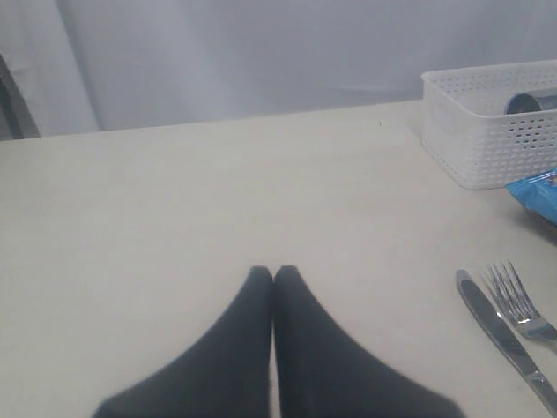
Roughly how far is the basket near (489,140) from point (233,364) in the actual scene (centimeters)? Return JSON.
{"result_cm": 44.0}

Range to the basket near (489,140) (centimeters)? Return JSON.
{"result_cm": 43.9}

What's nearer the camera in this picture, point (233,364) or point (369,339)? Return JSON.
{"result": "point (233,364)"}

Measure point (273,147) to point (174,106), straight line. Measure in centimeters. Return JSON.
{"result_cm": 28.0}

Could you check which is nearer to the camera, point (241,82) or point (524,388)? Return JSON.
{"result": "point (524,388)"}

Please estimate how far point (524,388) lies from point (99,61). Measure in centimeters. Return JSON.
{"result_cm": 73.2}

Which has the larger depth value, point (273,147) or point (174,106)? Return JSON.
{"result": "point (174,106)"}

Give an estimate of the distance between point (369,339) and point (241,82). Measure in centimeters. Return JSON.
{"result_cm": 56.5}

